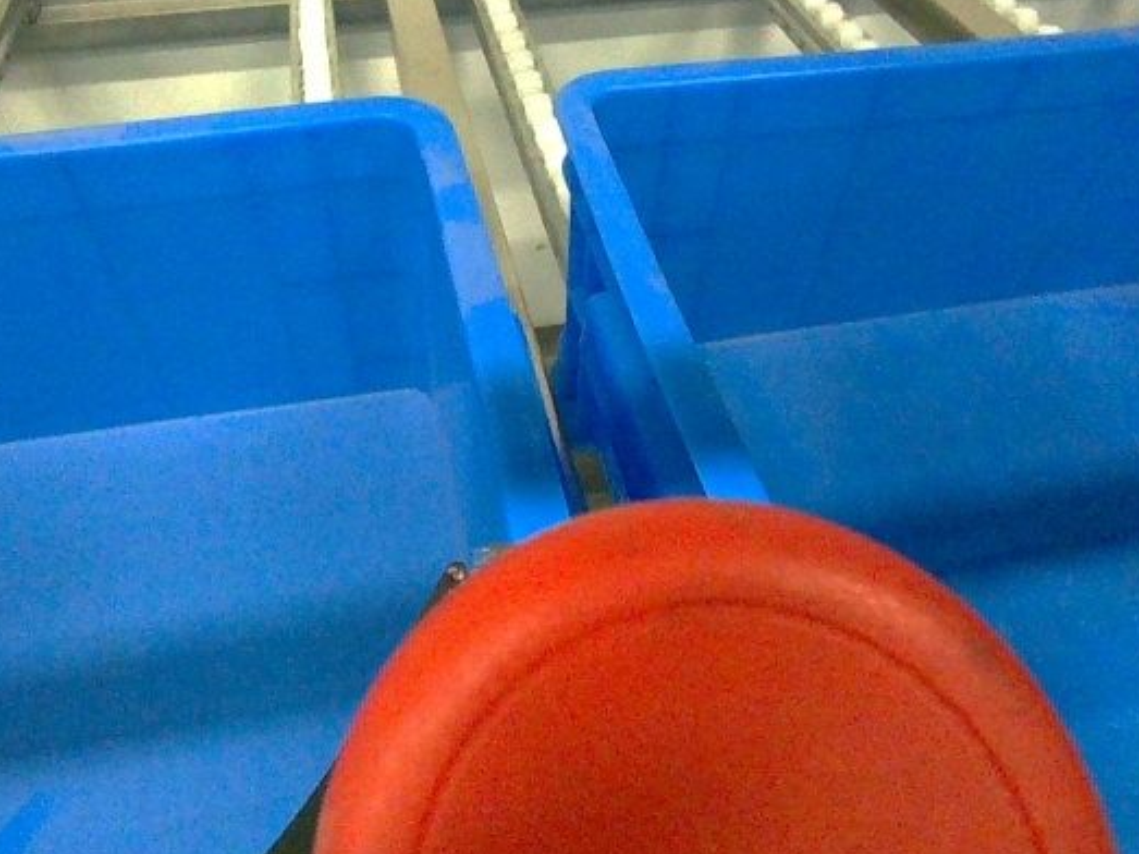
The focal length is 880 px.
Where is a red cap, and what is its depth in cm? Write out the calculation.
Position in the image: (684, 698)
Opposite edges: (369, 700), (1046, 700)
Size in pixels = 1046 - 369 = 677 px
Physical size ~ 5.4 cm
Depth = focal length * physical size / size in pixels = 880 * 5.4 / 677 = 7.0 cm
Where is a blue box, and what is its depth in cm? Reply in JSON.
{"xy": [175, 399], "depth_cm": 41.9}
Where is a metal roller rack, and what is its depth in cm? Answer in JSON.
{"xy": [460, 7], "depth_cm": 84.2}
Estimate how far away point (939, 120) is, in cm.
39.6
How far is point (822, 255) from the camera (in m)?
0.44
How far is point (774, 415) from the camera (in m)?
0.45
